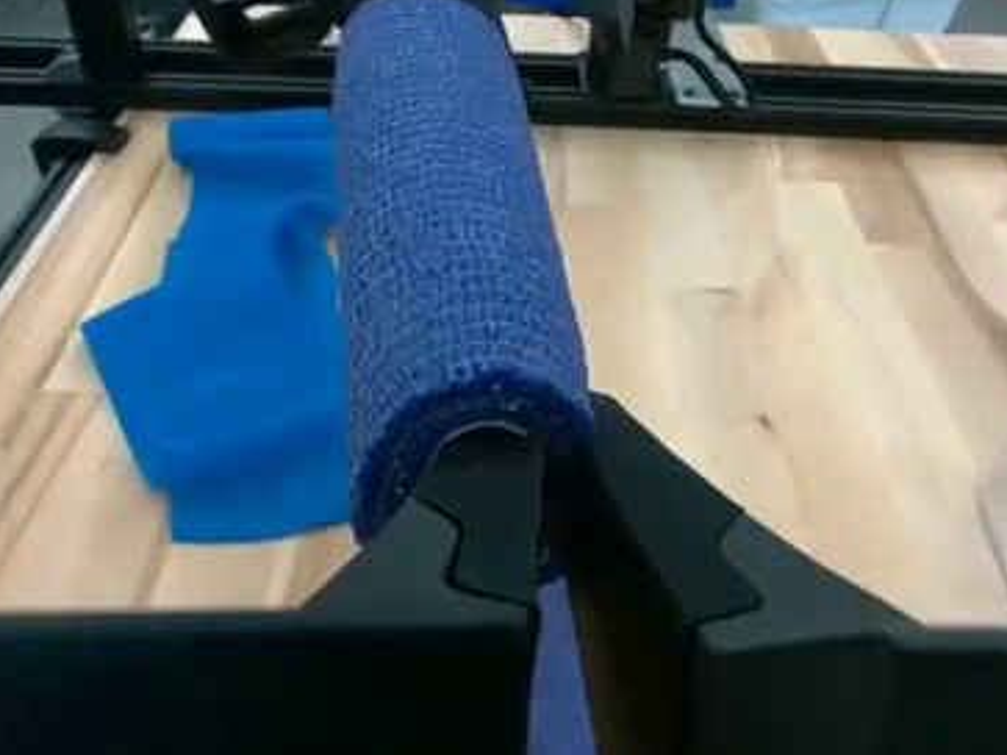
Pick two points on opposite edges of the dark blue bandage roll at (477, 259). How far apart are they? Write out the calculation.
Actual span: about 2.7 cm
Edge pixels: (342, 267), (558, 255)
Span in the image = sqrt((558 - 342)^2 + (267 - 255)^2) = 216 px
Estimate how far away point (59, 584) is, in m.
0.350
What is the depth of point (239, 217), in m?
0.518
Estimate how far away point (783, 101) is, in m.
0.625
